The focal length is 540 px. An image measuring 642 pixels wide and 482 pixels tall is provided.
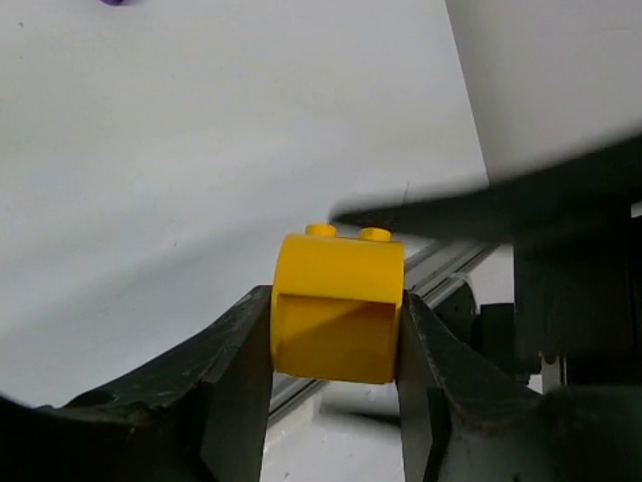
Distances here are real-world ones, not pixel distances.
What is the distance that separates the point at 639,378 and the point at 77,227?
344 mm

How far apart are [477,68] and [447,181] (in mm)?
209

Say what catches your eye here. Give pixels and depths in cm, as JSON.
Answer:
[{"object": "desk", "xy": [124, 153], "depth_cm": 40.5}, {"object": "yellow block", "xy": [336, 305], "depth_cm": 13.5}, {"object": "white table", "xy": [193, 112], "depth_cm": 45.1}]

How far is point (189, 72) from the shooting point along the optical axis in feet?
1.484

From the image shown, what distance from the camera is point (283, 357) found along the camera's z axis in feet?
0.457

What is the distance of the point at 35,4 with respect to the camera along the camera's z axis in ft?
1.215

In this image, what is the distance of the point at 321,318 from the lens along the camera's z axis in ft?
0.445

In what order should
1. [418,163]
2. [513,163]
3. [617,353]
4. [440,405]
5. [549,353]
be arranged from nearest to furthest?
1. [440,405]
2. [617,353]
3. [549,353]
4. [418,163]
5. [513,163]

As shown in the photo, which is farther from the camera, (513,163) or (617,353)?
(513,163)

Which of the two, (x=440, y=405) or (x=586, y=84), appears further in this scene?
(x=586, y=84)

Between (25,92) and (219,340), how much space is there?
1.084ft

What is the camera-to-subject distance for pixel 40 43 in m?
0.370

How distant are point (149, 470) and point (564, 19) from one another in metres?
0.814

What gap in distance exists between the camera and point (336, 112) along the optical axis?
0.580m

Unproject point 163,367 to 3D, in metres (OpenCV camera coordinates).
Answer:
(-0.026, 0.021, 0.091)

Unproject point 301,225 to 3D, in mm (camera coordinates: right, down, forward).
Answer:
(-18, -15, 524)

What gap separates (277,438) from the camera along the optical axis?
468mm

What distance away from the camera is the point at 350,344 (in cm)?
13.7
